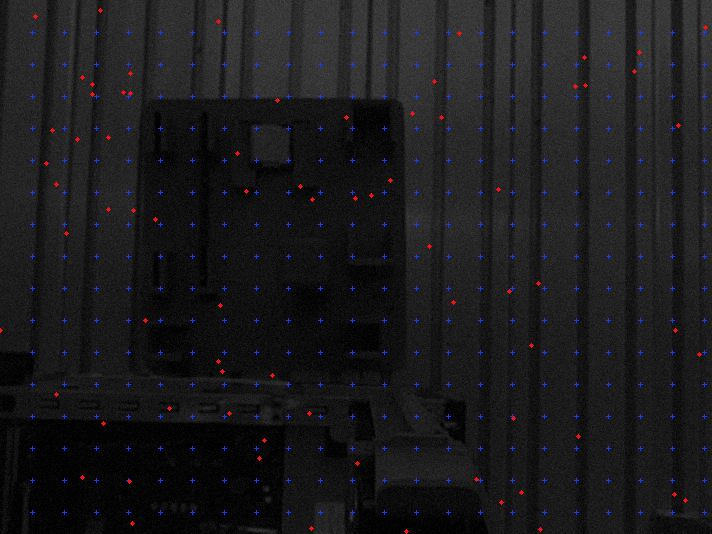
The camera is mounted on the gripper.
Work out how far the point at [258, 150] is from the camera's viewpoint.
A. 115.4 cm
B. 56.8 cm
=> B
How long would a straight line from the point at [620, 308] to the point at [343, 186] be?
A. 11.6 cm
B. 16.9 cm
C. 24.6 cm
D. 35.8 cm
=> C
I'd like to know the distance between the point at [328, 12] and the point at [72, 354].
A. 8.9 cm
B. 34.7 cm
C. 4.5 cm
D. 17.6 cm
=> B
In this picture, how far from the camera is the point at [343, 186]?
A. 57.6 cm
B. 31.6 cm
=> A
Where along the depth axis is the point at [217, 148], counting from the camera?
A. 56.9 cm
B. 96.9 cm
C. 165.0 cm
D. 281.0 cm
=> A
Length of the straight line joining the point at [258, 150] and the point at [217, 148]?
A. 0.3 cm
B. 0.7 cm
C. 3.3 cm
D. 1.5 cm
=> C
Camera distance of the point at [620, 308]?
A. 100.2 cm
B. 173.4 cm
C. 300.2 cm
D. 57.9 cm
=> D
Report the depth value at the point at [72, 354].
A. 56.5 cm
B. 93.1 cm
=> A
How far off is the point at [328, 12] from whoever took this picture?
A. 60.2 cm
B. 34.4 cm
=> A
